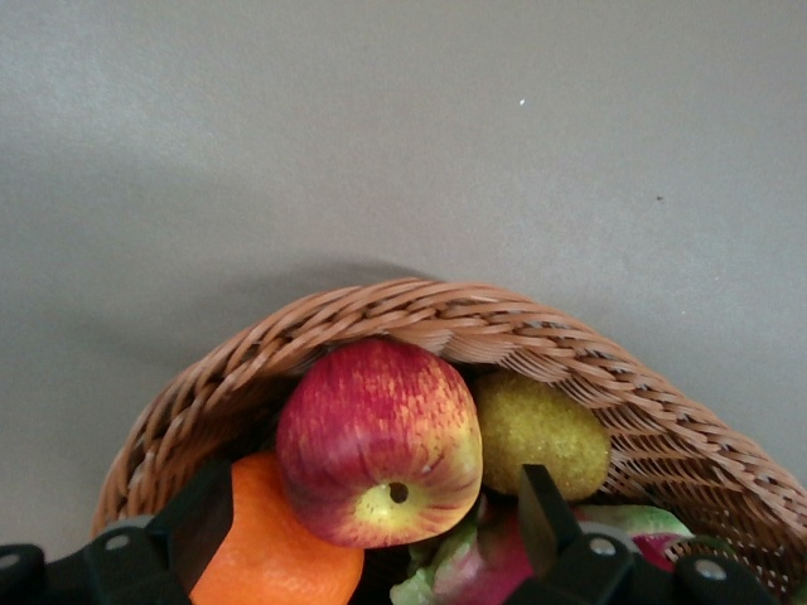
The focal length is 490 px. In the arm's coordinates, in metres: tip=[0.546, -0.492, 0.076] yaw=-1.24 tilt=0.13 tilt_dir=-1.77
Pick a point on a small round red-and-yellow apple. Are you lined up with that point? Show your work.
Small round red-and-yellow apple: at (380, 441)
Where the gripper would land: (376, 492)
Gap right in the picture ~ 0.001 m
Gap up in the picture ~ 0.026 m
Picture right, in the arm's axes = (cos(yaw), sin(yaw)) = (cos(-1.24), sin(-1.24)) = (0.325, -0.946)
Picture up, in the arm's axes = (-sin(yaw), cos(yaw)) = (0.946, 0.325)
Move = gap right * picture right + gap up * picture up = 0.001 * (0.325, -0.946) + 0.026 * (0.946, 0.325) = (0.025, 0.008) m
New position = tip + move = (0.546, -0.492) + (0.025, 0.008) = (0.571, -0.484) m
Distance to move = sqrt(0.025**2 + 0.008**2) = 0.026 m
Lined up (within 0.02 m)? 0.026 >= 0.02, so no
